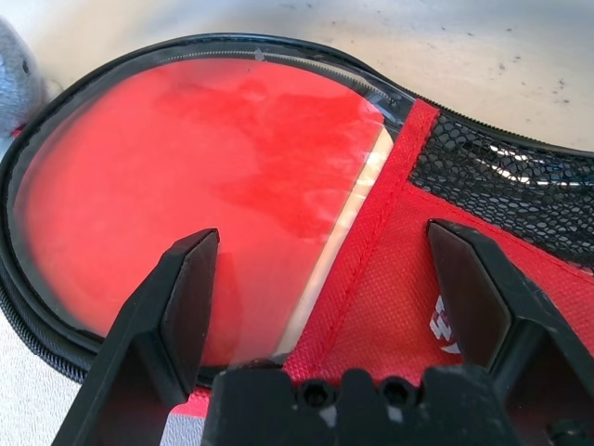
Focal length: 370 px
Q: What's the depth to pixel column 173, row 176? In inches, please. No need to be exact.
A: 6
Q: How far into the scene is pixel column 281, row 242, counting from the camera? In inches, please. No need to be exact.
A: 5
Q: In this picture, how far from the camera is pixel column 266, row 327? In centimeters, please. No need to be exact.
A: 12
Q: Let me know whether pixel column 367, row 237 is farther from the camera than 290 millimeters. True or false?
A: False
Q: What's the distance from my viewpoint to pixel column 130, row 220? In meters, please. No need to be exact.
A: 0.14
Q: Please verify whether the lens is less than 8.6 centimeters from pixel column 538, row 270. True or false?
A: False
